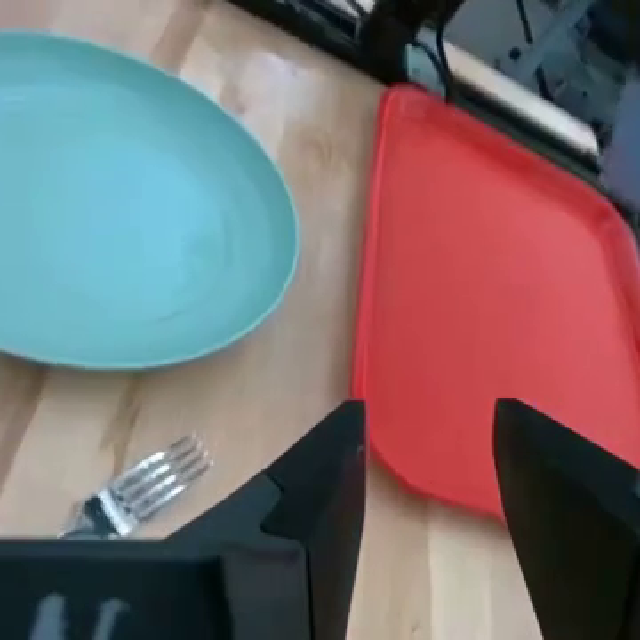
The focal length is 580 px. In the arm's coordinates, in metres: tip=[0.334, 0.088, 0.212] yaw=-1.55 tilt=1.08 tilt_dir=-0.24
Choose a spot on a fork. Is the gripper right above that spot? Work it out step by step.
Fork: pixel (153, 480)
Spot straight below the gripper: (187, 620)
Gap right in the picture ~ -0.030 m
Gap up in the picture ~ 0.061 m
Picture right, in the arm's axes = (cos(yaw), sin(yaw)) = (cos(-1.55), sin(-1.55)) = (0.021, -1.000)
Picture up, in the arm's axes = (-sin(yaw), cos(yaw)) = (1.000, 0.021)
Move = gap right * picture right + gap up * picture up = -0.030 * (0.021, -1.000) + 0.061 * (1.000, 0.021) = (0.060, 0.031) m
New position = tip + move = (0.334, 0.088) + (0.060, 0.031) = (0.394, 0.119) m
Length of the move = sqrt(0.060**2 + 0.031**2) = 0.068 m
Lined up (within 0.02 m)? 0.068 >= 0.02, so no
